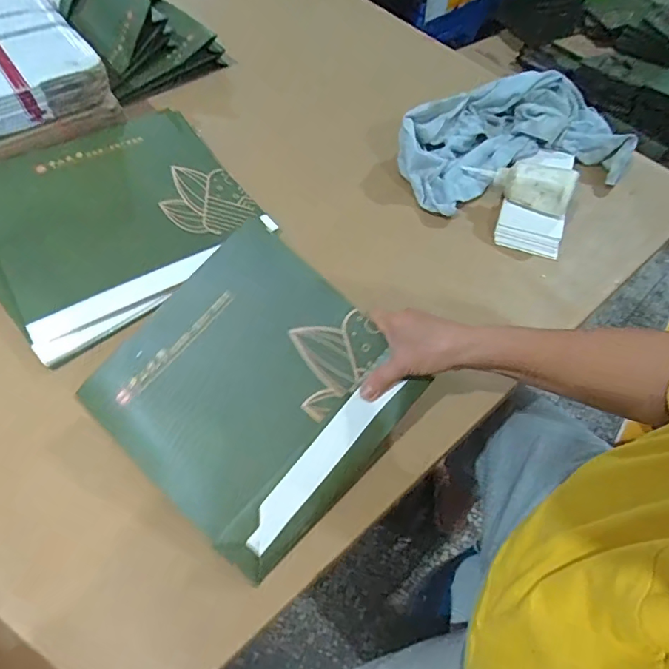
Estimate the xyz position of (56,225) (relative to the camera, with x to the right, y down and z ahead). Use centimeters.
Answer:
(-37.7, -14.8, 64.2)

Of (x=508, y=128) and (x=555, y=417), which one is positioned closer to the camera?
(x=555, y=417)

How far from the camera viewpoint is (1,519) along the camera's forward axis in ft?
1.533

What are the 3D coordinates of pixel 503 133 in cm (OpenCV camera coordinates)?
(28.7, -34.1, 80.3)

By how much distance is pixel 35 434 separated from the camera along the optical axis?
0.512 meters

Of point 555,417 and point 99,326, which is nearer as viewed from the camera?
point 99,326

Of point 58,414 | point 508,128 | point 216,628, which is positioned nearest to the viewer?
point 216,628

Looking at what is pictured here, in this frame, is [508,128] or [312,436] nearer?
[312,436]

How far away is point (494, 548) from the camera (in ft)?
1.745

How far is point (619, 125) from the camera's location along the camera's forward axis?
73.07 inches

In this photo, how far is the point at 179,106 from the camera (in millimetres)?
855

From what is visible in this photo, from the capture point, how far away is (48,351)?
551mm

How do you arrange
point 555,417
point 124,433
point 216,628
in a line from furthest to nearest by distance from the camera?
1. point 555,417
2. point 124,433
3. point 216,628

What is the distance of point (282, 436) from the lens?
490 millimetres

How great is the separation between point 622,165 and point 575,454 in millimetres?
485

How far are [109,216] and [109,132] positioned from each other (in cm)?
17.3

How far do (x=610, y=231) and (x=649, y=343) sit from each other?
1.313 ft

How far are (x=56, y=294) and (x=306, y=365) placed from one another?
0.338 m

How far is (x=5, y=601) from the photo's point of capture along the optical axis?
0.429 m

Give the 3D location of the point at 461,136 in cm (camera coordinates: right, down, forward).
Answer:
(21.1, -33.0, 78.9)

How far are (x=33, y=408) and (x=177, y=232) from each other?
0.282 m

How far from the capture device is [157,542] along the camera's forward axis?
46.4 cm

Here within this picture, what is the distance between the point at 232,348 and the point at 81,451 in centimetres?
19.5
